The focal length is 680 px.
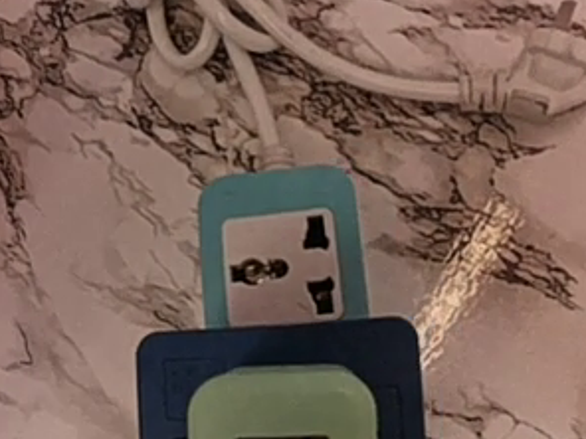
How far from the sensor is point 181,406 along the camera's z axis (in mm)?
135

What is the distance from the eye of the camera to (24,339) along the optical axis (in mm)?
236

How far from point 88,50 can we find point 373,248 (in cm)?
13.7

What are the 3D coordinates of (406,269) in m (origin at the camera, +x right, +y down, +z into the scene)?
(0.039, 0.017, 0.230)

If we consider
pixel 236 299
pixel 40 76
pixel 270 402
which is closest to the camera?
pixel 270 402

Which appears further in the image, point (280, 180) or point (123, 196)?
point (123, 196)

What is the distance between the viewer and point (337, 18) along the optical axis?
25.4cm

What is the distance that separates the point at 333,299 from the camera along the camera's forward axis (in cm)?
19.8

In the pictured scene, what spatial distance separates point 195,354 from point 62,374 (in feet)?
0.380

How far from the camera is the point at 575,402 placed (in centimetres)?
21.4

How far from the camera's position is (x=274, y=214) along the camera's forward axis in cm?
20.7

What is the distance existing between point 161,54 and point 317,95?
64 mm

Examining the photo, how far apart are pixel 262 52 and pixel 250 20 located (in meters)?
0.014

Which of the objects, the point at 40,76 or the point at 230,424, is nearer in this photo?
the point at 230,424

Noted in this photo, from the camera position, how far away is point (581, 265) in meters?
0.225

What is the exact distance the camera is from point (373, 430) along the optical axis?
0.089 meters

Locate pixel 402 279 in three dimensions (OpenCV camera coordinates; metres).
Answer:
(0.037, 0.021, 0.229)

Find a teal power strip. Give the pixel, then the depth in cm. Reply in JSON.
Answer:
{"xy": [280, 252], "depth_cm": 20.4}

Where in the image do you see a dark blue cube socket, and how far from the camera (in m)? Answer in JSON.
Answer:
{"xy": [169, 380], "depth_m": 0.137}
